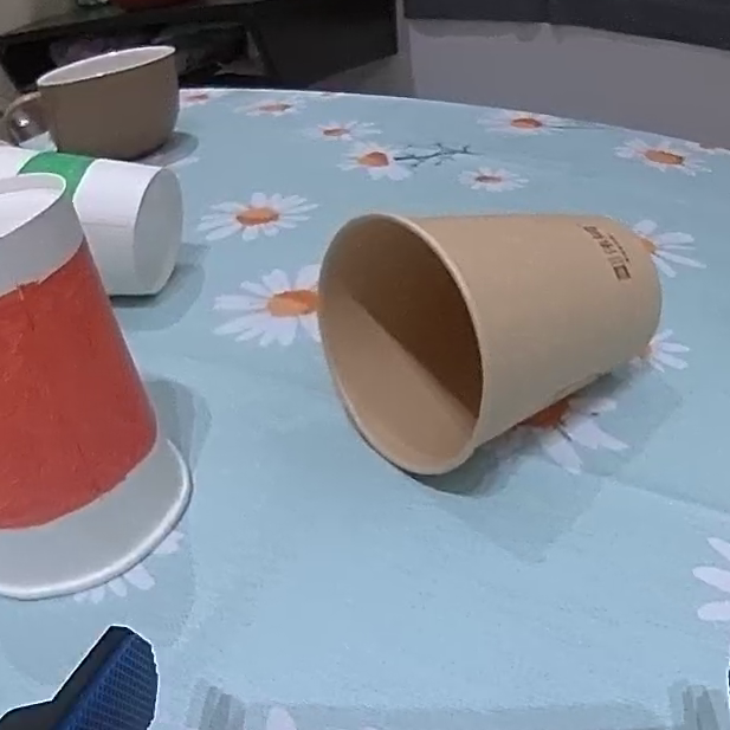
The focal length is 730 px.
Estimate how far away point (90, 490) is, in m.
0.162
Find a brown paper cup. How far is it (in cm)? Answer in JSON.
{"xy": [471, 292], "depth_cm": 16.3}
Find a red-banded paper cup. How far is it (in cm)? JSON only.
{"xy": [57, 479], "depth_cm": 15.5}
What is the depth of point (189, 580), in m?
0.175
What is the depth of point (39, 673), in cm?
15.1
